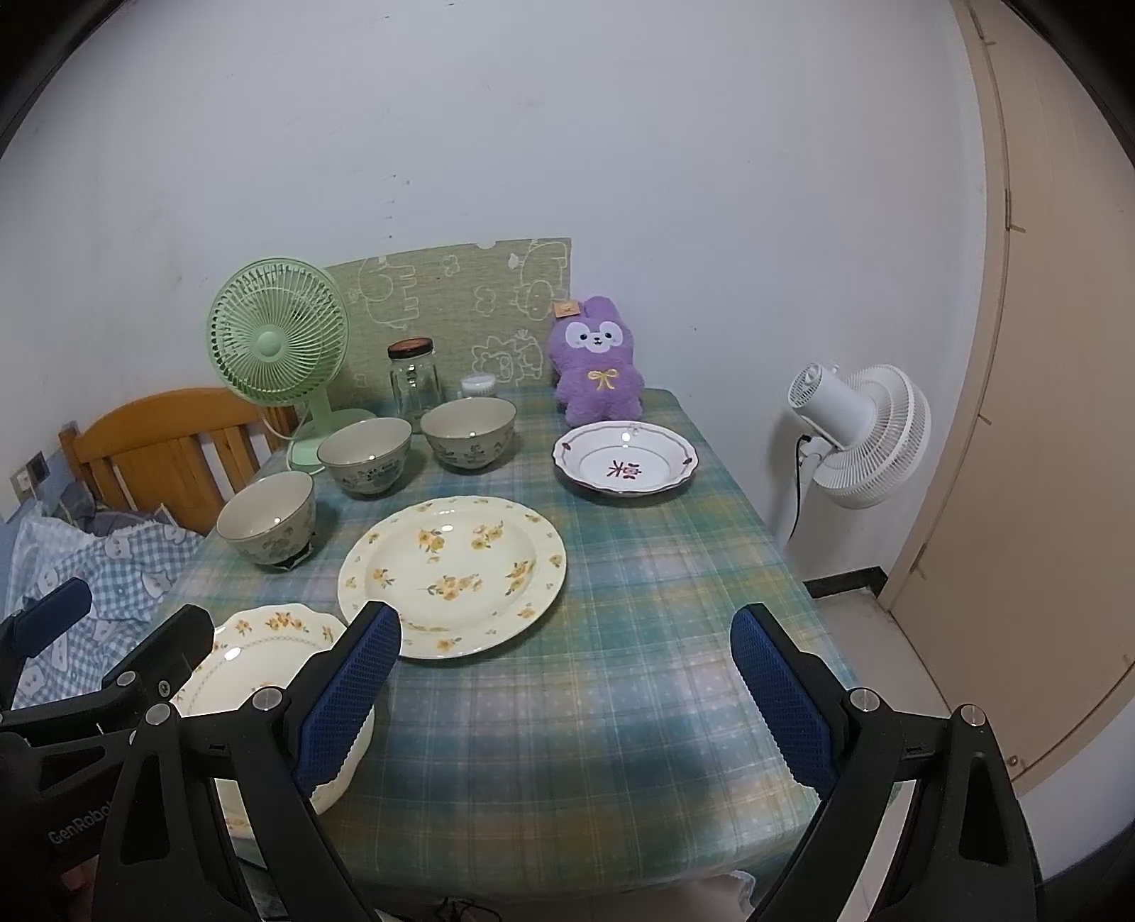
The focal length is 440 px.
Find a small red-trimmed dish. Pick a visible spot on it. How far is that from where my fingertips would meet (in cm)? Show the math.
Where the fingertips would meet: at (568, 606), depth ≈ 12.9 cm
Small red-trimmed dish: at (626, 465), depth ≈ 55.2 cm
Ahead = object depth - fingertip depth = 55.2 - 12.9 = 42.3 cm
Right of the fingertips ≈ 7.7 cm
Down from the fingertips ≈ -6.2 cm
Total distance = √(ahead² + right² + down²) = √(42.3² + 7.7² + (-6.2)²) = 43.4 cm
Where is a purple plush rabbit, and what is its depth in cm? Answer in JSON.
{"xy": [600, 369], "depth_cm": 63.6}
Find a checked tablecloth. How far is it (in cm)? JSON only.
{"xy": [604, 710], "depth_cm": 28.2}
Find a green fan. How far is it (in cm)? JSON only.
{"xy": [281, 348], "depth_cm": 45.8}
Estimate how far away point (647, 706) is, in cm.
28.2
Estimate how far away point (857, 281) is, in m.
0.686
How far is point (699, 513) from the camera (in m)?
0.472
